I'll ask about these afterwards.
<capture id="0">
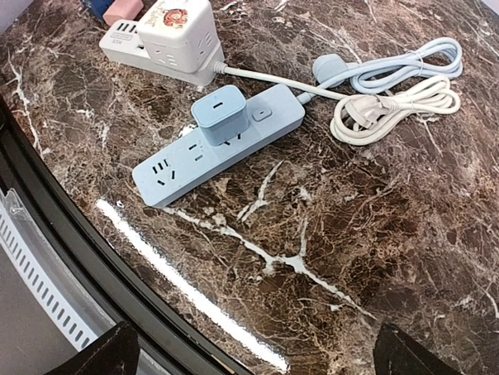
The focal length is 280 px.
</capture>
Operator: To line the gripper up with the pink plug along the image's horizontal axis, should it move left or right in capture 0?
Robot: Left
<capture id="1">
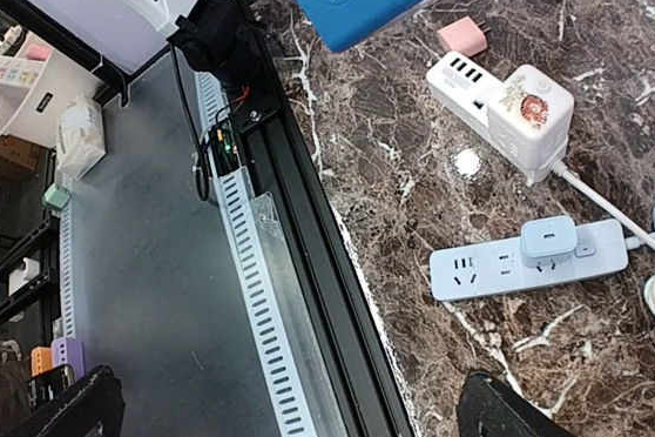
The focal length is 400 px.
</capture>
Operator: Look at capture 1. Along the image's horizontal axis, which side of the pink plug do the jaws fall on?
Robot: Left
